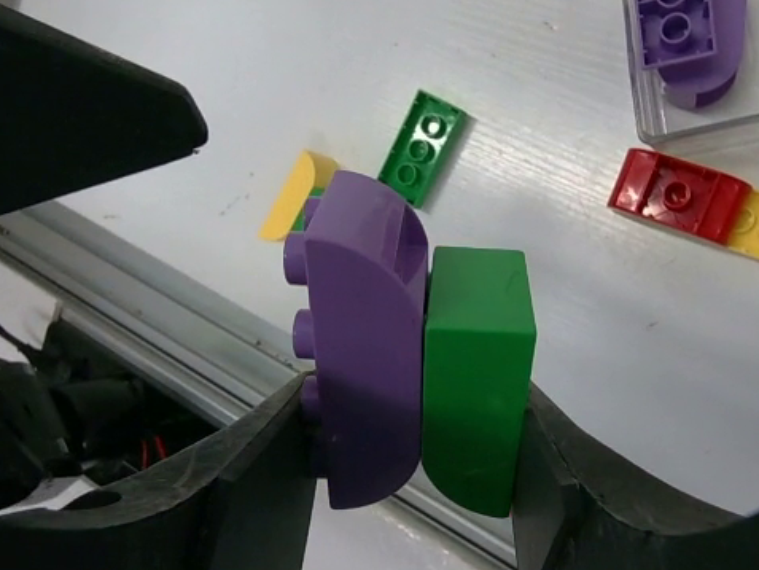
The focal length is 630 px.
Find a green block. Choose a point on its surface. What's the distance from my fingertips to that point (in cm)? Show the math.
Where the fingertips would meet: pixel (412, 389), depth ≈ 14.9 cm
Green block: pixel (474, 370), depth ≈ 11.1 cm
Forward = object depth - fingertip depth = 11.1 - 14.9 = -3.8 cm
Right of the fingertips ≈ 1.2 cm
Down from the fingertips ≈ -0.8 cm
Straight-line distance = √(forward² + right² + down²) = √((-3.8)² + 1.2² + (-0.8)²) = 4.1 cm
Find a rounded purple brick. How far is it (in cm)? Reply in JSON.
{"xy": [368, 346], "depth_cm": 10.9}
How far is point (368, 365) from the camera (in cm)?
11.1
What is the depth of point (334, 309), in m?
0.105
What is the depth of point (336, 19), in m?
0.400
